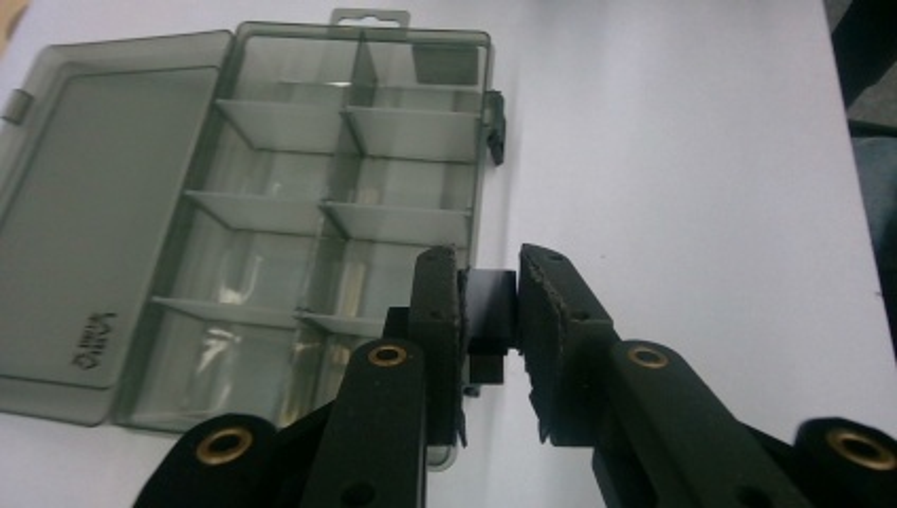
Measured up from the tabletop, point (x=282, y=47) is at 3 cm.
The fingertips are 11 cm off the tabletop.
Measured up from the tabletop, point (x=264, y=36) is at 4 cm.
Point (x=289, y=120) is 3 cm above the tabletop.
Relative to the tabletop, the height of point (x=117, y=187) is 0 cm.
